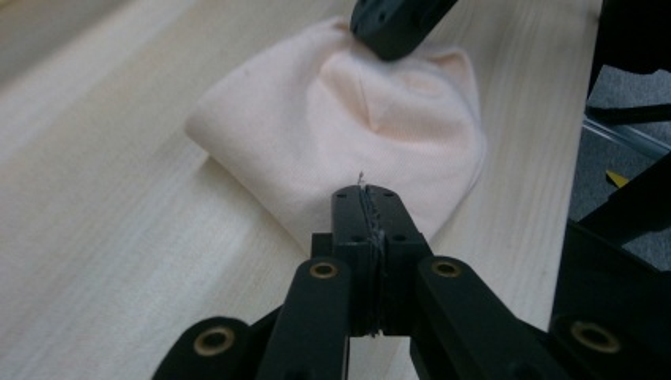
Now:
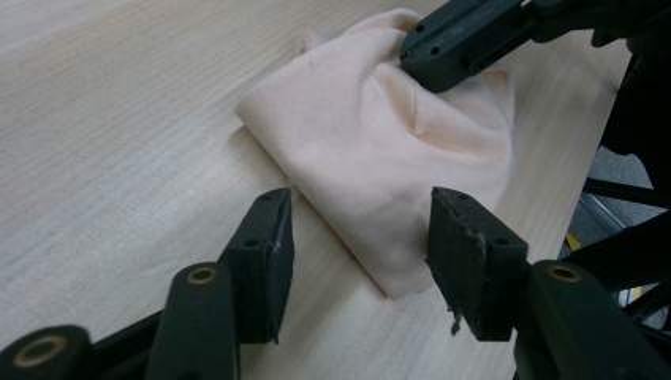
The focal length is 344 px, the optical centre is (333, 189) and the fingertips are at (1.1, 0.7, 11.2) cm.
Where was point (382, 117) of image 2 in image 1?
[333, 118]
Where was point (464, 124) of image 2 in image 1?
[419, 112]
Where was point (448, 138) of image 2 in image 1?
[405, 130]
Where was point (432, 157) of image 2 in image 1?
[392, 151]
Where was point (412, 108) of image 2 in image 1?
[362, 105]
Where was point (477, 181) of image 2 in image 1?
[439, 170]
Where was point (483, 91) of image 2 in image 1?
[442, 76]
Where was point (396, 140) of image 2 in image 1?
[352, 138]
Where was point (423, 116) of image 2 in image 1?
[374, 112]
